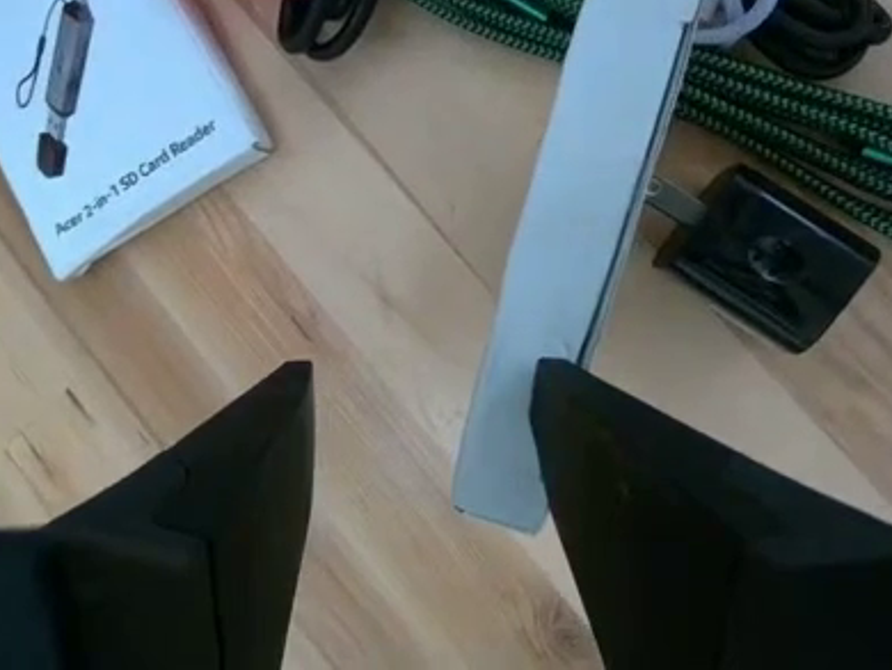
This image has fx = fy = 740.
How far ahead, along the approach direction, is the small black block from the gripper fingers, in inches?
roughly 2.8 in

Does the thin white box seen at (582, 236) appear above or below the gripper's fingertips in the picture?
above

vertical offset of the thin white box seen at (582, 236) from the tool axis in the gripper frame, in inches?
up 0.8 in

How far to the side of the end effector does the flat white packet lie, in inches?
left 3.9 in

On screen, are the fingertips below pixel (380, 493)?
no

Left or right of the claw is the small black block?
right

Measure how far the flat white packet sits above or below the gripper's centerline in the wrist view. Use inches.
up 1.4 in

